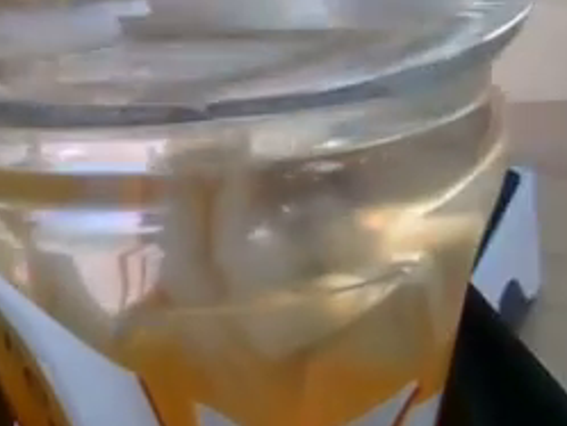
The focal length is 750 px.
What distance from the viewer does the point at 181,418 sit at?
78 millimetres

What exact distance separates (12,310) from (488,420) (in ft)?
0.183

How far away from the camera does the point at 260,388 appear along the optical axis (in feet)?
0.253

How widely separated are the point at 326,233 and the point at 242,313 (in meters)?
0.011

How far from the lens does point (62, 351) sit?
7.6 centimetres

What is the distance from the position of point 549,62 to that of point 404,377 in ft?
1.908

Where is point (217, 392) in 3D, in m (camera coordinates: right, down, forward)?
(-0.007, 0.019, 0.077)

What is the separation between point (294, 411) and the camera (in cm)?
7.9

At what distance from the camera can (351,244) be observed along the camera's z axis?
0.248 feet

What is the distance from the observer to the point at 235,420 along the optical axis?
0.256 feet

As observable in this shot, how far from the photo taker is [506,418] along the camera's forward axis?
0.093 meters

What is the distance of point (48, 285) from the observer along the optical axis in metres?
0.074

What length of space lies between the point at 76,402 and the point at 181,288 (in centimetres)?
1.9

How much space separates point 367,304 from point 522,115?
570 mm

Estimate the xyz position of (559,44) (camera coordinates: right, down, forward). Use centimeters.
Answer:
(19.8, -12.3, 61.0)

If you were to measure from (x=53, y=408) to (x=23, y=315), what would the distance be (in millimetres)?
12

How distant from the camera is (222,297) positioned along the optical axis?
73 millimetres

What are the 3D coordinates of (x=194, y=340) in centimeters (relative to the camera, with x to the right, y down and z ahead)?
(-0.9, 1.3, 7.4)
